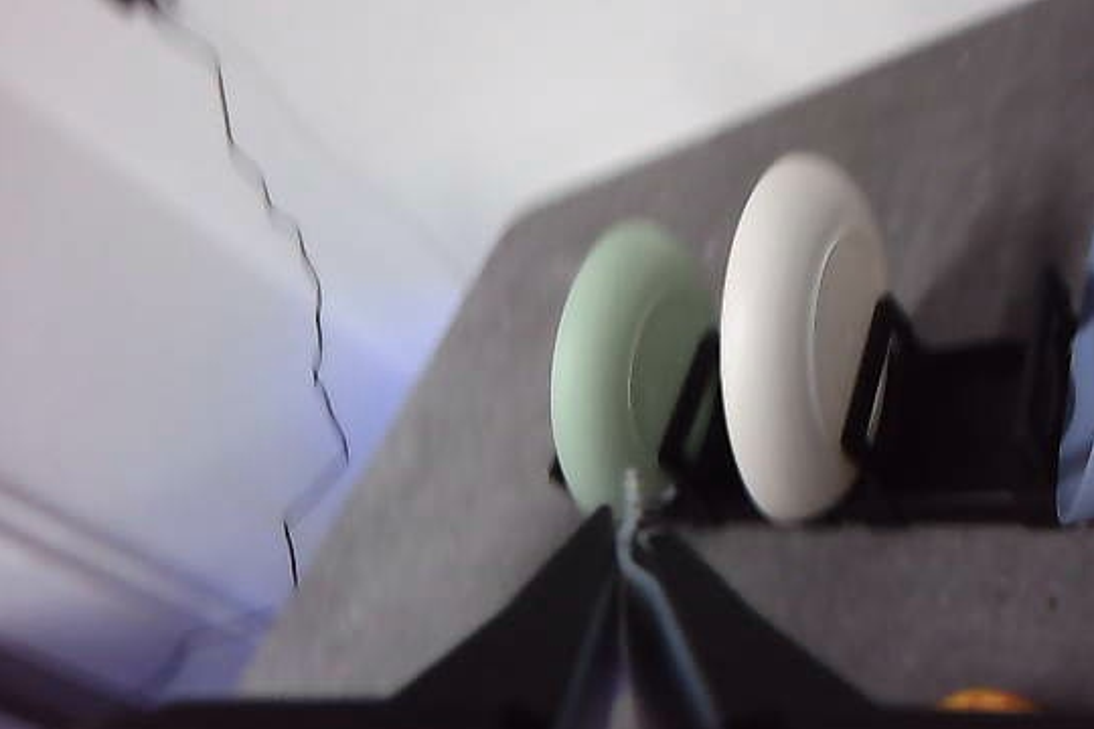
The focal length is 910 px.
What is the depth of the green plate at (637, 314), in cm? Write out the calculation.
Real size ~ 18.1 cm
Edges: (586, 511), (662, 230)
Size in the image = sqrt((662 - 586)**2 + (511 - 230)**2) = 291 px
Depth = focal length * real size / size in the image = 910 * 18.1 / 291 = 56.6 cm
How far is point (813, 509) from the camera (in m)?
0.47
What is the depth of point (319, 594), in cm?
91.9
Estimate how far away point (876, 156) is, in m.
0.75
